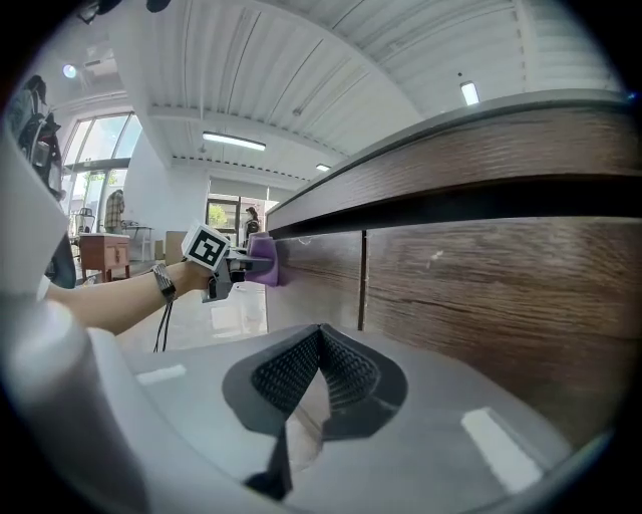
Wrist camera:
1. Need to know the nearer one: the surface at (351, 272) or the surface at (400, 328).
the surface at (400, 328)
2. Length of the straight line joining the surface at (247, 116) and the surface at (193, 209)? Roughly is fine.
roughly 2.8 metres
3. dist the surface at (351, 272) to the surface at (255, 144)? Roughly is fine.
roughly 3.3 metres
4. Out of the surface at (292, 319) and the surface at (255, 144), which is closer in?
the surface at (292, 319)
